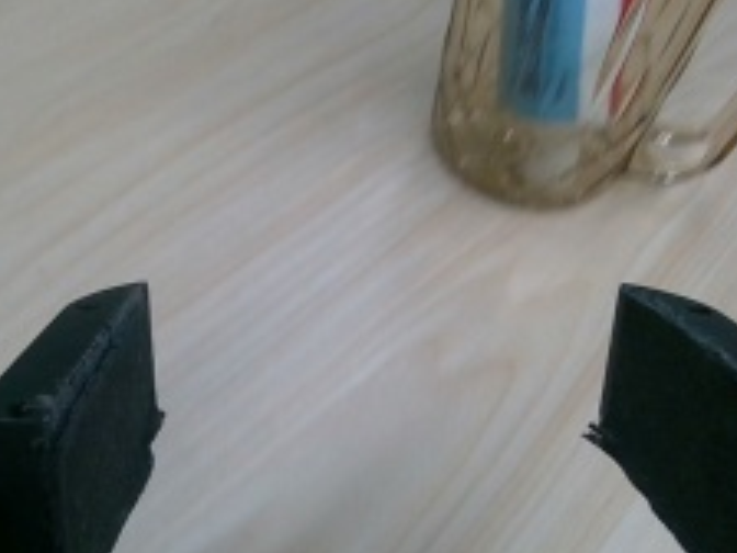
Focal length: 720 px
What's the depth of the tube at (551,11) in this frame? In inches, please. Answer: roughly 8 inches
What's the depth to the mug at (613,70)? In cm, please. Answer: roughly 21 centimetres
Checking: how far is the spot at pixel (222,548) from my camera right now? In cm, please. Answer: roughly 18 centimetres
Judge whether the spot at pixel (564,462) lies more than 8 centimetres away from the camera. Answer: yes
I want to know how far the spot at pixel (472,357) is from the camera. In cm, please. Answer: roughly 22 centimetres
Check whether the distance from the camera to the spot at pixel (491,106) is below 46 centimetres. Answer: yes
